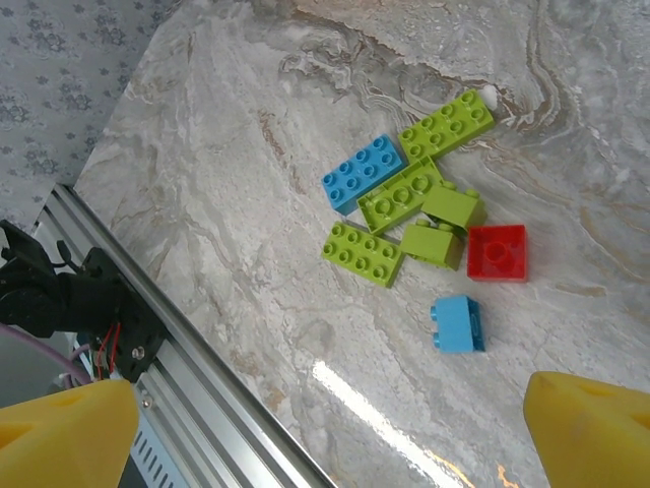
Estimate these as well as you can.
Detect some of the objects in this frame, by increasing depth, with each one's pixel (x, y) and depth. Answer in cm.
- blue toy brick: [459, 326], 22.7 cm
- red toy brick: [497, 252], 23.7 cm
- green toy brick: [440, 247], 24.5 cm
- green toy brick: [443, 202], 25.1 cm
- green toy brick: [465, 118], 28.0 cm
- green toy brick: [376, 259], 29.1 cm
- green toy brick: [398, 198], 29.6 cm
- blue toy brick: [379, 161], 29.9 cm

